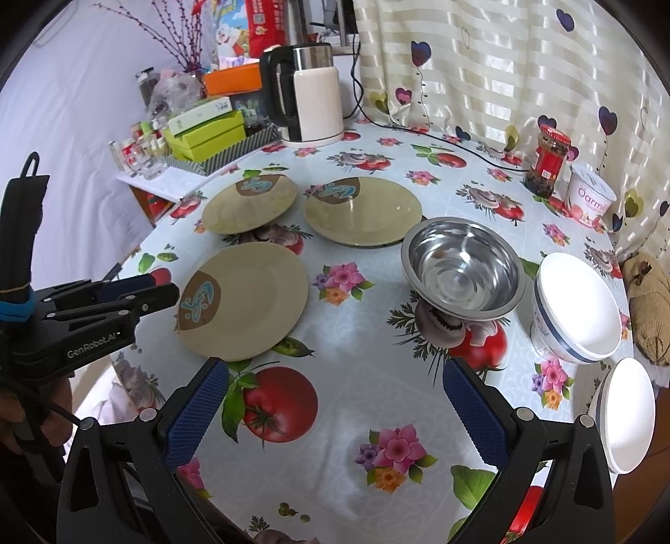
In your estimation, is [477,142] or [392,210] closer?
[392,210]

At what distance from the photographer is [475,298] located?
0.233 m

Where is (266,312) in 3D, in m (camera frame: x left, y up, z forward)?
(0.067, -0.027, 0.246)

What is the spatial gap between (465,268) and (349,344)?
151 mm

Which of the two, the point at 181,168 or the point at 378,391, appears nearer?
the point at 378,391

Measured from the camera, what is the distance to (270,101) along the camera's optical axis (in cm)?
36.9

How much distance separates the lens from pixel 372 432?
0.571ft

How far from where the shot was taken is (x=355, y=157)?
1.457ft

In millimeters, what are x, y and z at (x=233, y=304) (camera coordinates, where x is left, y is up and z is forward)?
(106, -20, 258)

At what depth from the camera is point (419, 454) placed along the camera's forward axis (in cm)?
15.8

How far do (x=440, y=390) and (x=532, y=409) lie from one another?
9.6 cm

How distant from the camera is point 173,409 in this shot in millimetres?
66

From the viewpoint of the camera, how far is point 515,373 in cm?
18.3

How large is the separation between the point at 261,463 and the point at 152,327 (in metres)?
0.203

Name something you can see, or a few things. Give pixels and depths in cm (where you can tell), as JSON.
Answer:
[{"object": "white kettle", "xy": [312, 101], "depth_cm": 41.6}, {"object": "red jar", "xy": [549, 161]}, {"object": "steel bowl", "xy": [463, 270], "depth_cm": 25.6}, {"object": "white bowl", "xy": [576, 308]}, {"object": "yogurt tub", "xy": [591, 201]}]

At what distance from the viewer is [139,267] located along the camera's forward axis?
0.321 metres

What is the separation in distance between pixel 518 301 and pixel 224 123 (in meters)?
0.624
